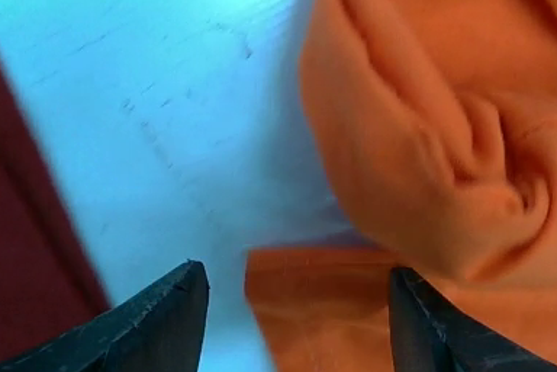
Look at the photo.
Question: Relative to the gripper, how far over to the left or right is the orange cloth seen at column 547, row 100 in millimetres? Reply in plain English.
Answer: The lateral shift required before the jaws line up with the orange cloth is 61 mm to the right.

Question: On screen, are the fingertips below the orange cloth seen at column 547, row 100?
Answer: Yes.

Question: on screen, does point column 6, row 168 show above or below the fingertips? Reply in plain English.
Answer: In the photo, point column 6, row 168 is above the fingertips.

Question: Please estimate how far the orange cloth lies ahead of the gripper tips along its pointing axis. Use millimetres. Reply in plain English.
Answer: Measured along the approach axis, the fingertips are short of the orange cloth by 27 mm.

